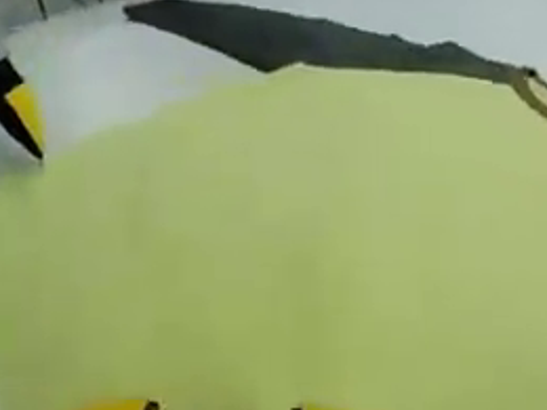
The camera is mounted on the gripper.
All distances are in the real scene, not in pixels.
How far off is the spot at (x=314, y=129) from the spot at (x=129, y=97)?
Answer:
Around 15.4 cm.
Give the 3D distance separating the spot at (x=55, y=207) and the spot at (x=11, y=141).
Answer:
Around 10.7 cm.
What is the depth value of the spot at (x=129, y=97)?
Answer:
Around 33.2 cm.
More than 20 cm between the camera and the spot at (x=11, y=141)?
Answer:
Yes.
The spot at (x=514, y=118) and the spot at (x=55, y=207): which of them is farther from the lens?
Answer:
The spot at (x=514, y=118).
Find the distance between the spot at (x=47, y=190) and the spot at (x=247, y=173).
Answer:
Around 12.3 cm.
